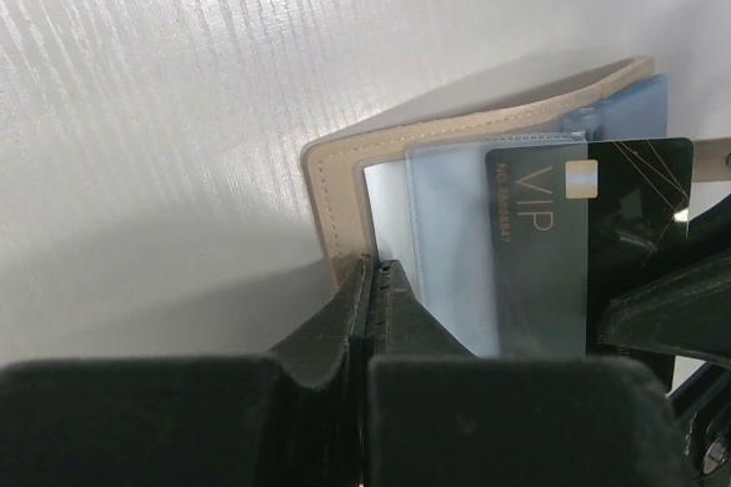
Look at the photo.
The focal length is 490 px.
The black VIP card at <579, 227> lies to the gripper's right.
